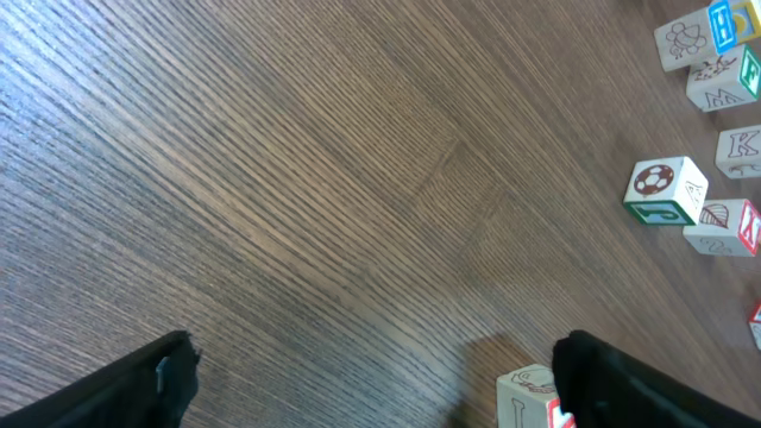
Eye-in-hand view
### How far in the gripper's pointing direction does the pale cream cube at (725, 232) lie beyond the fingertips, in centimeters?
15.5 centimeters from the fingertips.

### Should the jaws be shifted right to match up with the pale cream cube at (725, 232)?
Yes

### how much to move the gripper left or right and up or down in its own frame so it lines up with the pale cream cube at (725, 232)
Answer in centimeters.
Shift 23.1 centimeters to the right and 5.1 centimeters down.

